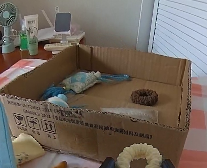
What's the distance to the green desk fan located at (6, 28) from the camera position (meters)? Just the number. 0.819
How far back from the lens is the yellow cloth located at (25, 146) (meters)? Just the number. 0.273
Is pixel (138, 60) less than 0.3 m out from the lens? no
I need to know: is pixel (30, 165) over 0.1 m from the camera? yes
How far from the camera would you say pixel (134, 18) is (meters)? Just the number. 1.053
